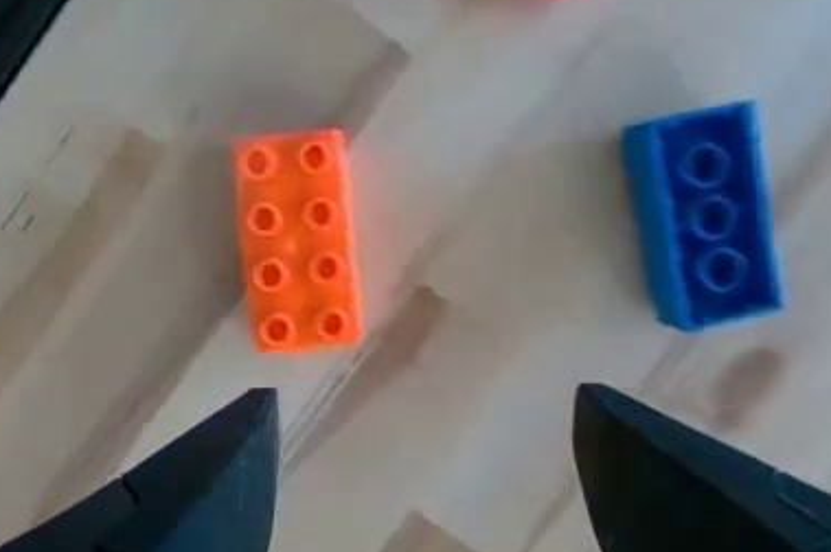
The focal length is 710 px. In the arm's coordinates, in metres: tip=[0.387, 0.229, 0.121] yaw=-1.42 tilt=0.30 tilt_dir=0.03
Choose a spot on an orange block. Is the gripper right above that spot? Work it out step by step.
Orange block: at (299, 239)
Going straight down, the gripper lands at: (387, 326)
Error right in the picture ≈ -0.027 m
Error up in the picture ≈ 0.027 m
Picture right, in the arm's axes = (cos(yaw), sin(yaw)) = (cos(-1.42), sin(-1.42)) = (0.150, -0.989)
Picture up, in the arm's axes = (-sin(yaw), cos(yaw)) = (0.989, 0.150)
Move = error right × picture right + error up × picture up = -0.027 × (0.150, -0.989) + 0.027 × (0.989, 0.150) = (0.023, 0.031) m
Target = tip + move = (0.387, 0.229) + (0.023, 0.031) = (0.410, 0.260) m
Length of the move = √(0.023² + 0.031²) = 0.039 m
Lined up (within 0.02 m)? 0.039 ≥ 0.02, so no
